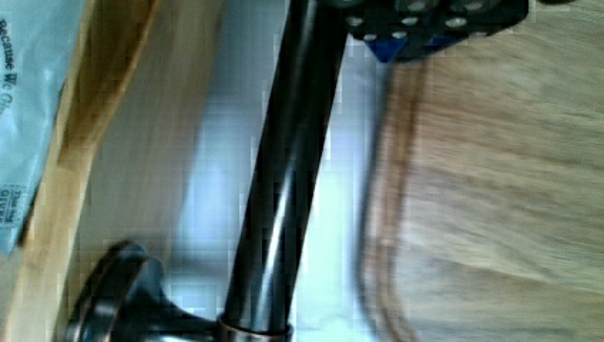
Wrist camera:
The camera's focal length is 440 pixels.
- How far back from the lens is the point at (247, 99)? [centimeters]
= 22.8
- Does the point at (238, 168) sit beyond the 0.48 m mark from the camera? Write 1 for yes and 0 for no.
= 0
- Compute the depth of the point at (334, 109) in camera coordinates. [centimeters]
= 22.6
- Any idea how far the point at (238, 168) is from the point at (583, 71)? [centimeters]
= 17.8
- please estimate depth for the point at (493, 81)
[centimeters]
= 21.6
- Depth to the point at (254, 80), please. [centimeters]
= 22.9
